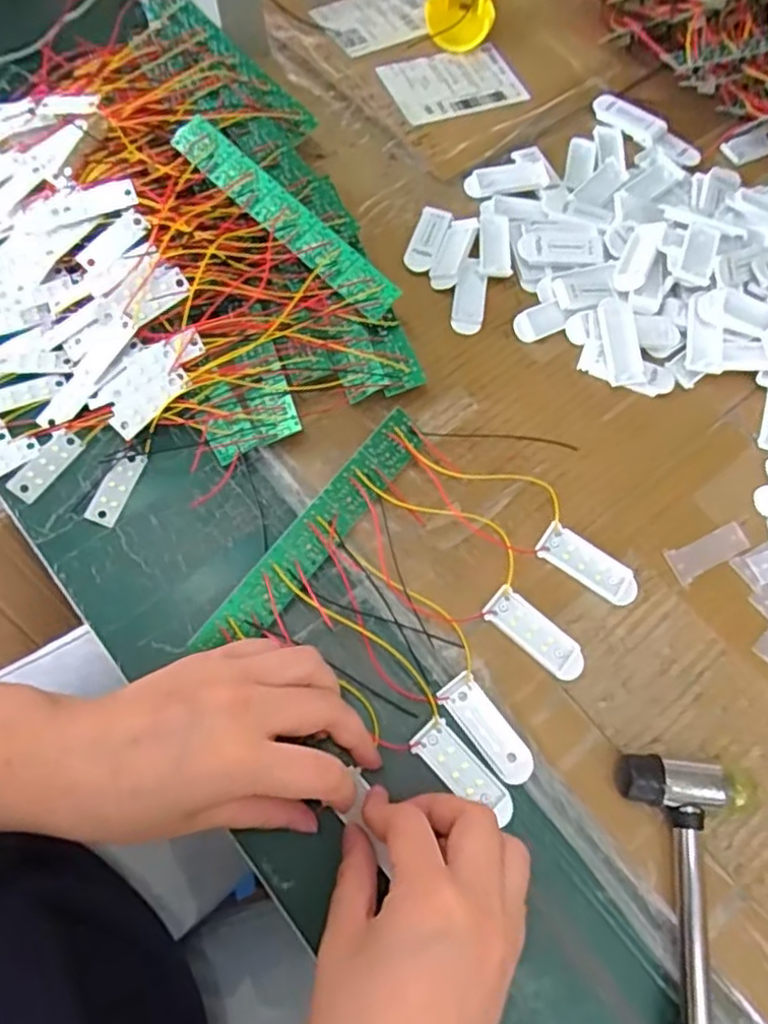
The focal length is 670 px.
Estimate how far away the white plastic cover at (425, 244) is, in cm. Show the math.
Endpoints: (439, 209), (413, 273)
True size: about 4.7 cm
Size in the image = sqrt((439 - 413)^2 + (273 - 209)^2) = 69 px
Distance from the camera = focal length * true size / size in the image = 670 * 4.7 / 69 = 45.6 cm
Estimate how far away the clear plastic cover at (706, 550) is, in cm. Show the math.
Endpoints: (672, 571), (743, 530)
True size: about 4.6 cm
Size in the image = sqrt((743 - 672)^2 + (571 - 530)^2) = 82 px
Distance from the camera = focal length * true size / size in the image = 670 * 4.6 / 82 = 37.6 cm
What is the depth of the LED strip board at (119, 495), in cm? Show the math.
Endpoints: (134, 453), (97, 525)
True size: about 4.6 cm
Size in the image = sqrt((134 - 97)^2 + (525 - 453)^2) = 81 px
Distance from the camera = focal length * true size / size in the image = 670 * 4.6 / 81 = 38.0 cm
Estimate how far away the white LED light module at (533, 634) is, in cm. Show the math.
Endpoints: (491, 598), (581, 673)
True size: about 6.2 cm
Size in the image = sqrt((581 - 491)^2 + (673 - 598)^2) = 117 px
Distance from the camera = focal length * true size / size in the image = 670 * 6.2 / 117 = 35.5 cm
